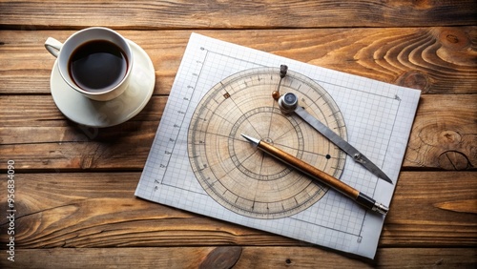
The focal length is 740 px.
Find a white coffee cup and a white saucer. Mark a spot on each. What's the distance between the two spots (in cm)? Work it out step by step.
White coffee cup: pixel (93, 62), depth ~ 91.5 cm
White saucer: pixel (111, 107), depth ~ 93.2 cm
Difference in the image plane ~ 5.8 cm
Depth difference = 93.2 - 91.5 = 1.7 cm
Distance = sqrt(difference in the image plane**2 + depth difference**2) = sqrt(5.8**2 + 1.7**2) = 6.0 cm
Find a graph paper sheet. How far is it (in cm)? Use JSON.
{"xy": [332, 211], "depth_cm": 92.6}
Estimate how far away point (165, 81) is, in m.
0.968
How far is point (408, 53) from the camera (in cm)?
97.5
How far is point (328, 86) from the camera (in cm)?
96.0
